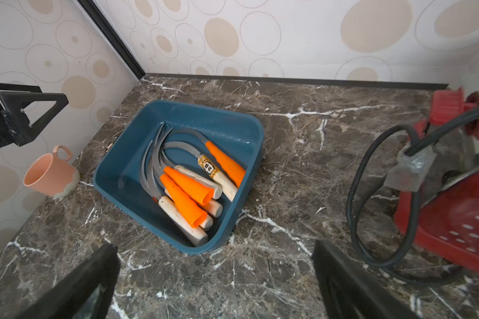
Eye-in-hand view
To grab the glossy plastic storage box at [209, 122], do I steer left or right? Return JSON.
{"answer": "left"}
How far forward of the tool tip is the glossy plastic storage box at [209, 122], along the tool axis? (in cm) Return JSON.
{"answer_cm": 37.3}
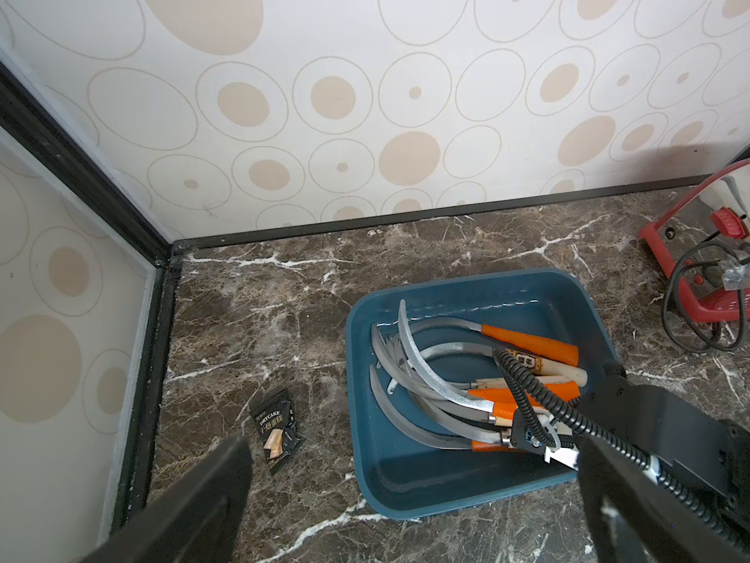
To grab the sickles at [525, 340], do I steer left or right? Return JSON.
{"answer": "right"}
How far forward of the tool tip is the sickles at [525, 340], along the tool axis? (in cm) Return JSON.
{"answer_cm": 33.4}
